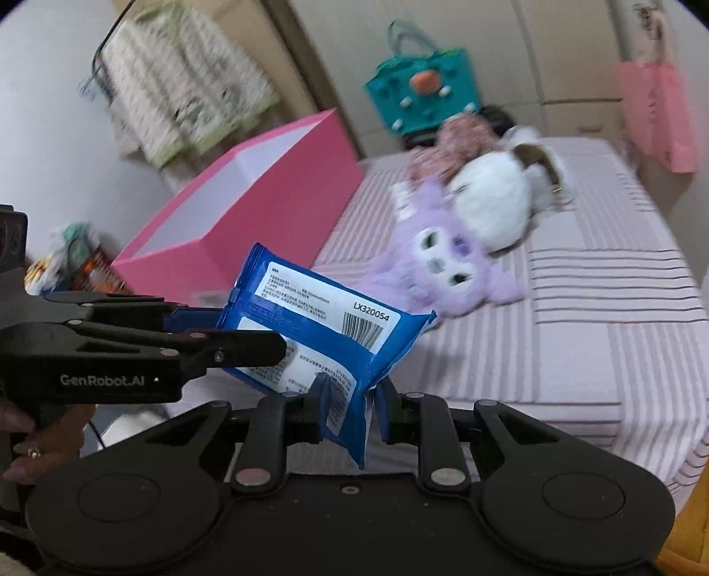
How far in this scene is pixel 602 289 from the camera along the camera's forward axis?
7.31 inches

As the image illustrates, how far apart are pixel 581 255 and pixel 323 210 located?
0.864 ft

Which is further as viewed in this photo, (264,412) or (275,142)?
(275,142)

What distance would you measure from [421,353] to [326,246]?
0.183 m

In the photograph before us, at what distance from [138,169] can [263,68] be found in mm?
784

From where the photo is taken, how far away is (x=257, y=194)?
263 millimetres

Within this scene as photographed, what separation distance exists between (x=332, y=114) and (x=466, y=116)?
204 mm

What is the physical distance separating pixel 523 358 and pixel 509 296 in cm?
4.9

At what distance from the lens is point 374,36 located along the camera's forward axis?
0.803 m

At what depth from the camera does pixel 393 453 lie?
0.177 meters

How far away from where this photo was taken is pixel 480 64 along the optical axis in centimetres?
78.6

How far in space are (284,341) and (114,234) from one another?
1.559m

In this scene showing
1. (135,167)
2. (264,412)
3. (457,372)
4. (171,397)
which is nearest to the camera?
(264,412)

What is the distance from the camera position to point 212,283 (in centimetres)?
25.7

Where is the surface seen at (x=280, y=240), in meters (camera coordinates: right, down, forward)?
(-0.062, -0.060, 0.290)

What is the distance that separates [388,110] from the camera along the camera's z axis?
84.6 cm

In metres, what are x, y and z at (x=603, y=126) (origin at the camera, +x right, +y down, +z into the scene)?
(0.899, -0.640, 0.770)

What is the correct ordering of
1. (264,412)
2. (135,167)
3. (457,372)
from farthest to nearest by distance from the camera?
(135,167) > (457,372) > (264,412)

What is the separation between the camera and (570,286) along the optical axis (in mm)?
200

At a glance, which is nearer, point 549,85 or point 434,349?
point 434,349

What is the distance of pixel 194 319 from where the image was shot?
0.186 meters

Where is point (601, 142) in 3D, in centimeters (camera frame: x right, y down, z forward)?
(34.6, -22.5, 30.9)

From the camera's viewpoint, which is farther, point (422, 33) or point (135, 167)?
point (135, 167)
